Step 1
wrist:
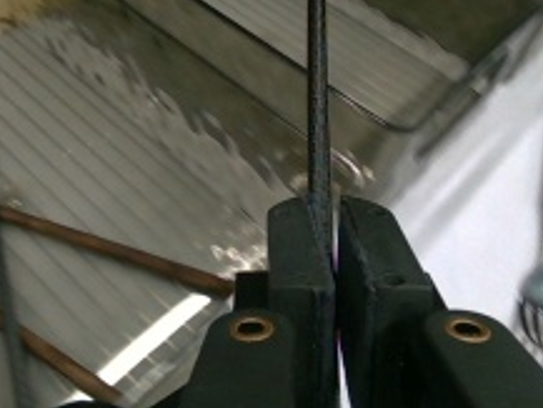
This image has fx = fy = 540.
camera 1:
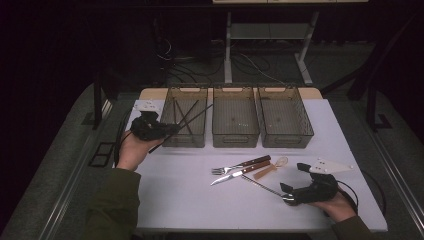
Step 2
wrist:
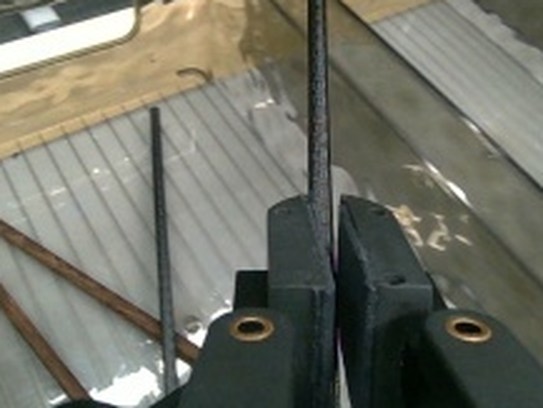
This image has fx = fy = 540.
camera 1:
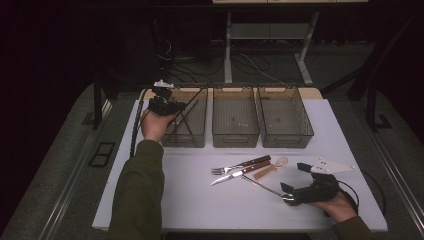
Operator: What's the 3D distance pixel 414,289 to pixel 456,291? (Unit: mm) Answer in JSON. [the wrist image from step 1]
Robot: {"answer_mm": 195}
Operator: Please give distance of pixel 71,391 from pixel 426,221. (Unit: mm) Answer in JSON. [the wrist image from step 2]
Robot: {"answer_mm": 135}
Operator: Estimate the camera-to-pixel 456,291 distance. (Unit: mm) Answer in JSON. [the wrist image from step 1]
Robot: {"answer_mm": 258}
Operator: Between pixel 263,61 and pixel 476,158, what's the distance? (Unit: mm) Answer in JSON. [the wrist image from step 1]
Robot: {"answer_mm": 149}
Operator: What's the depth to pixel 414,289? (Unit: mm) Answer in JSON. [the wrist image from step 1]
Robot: {"answer_mm": 77}
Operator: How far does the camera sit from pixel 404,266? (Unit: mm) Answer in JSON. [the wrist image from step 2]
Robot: {"answer_mm": 82}
